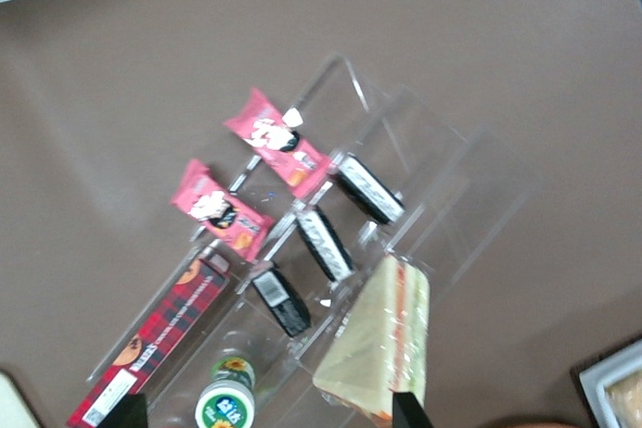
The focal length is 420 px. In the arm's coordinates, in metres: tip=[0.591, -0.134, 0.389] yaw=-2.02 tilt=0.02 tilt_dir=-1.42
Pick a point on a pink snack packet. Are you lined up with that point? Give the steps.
Pink snack packet: at (259, 126)
Spot straight below the gripper: (289, 258)
Offset right in the image ~ -0.029 m
Offset up in the image ~ 0.156 m
Image right, in the arm's axes = (cos(yaw), sin(yaw)) = (cos(-2.02), sin(-2.02)) = (-0.434, -0.901)
Image up, in the arm's axes = (-sin(yaw), cos(yaw)) = (0.901, -0.434)
Move = offset right * image right + offset up * image up = -0.029 * (-0.434, -0.901) + 0.156 * (0.901, -0.434) = (0.153, -0.042) m
New position = tip + move = (0.591, -0.134) + (0.153, -0.042) = (0.744, -0.176) m
Distance to move = sqrt(0.153**2 + (-0.042)**2) = 0.159 m
Lined up (within 0.02 m)? 0.159 >= 0.02, so no
